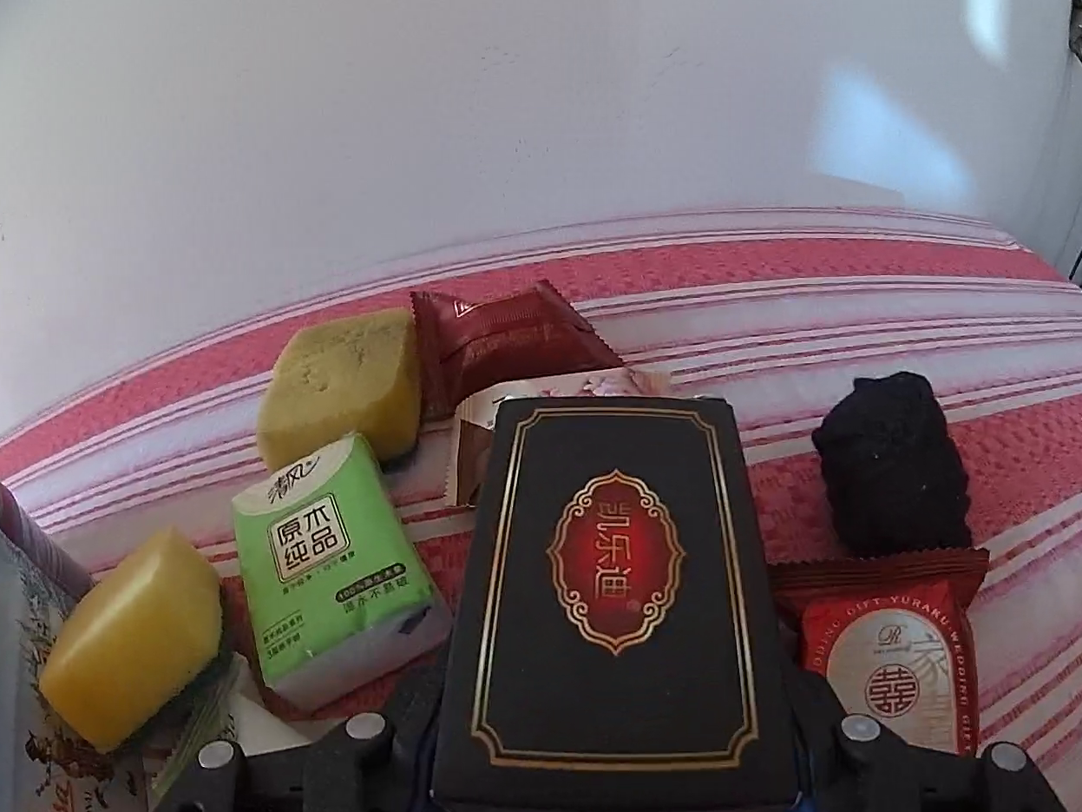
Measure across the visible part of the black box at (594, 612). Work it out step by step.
Real size ≈ 5.4 cm
Endpoints: (459, 610), (774, 615)
Size in the image = √((774 − 459)² + (615 − 610)²) = 315 px
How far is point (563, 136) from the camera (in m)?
0.267
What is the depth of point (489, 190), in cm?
28.0
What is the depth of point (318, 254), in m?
0.271
